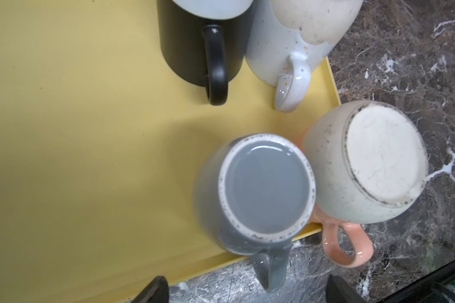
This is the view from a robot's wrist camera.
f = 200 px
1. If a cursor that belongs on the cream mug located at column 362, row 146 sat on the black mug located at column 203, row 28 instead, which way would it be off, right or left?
Left
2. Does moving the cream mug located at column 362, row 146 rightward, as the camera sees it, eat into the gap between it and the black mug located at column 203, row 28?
No
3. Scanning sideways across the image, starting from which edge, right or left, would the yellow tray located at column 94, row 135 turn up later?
Right
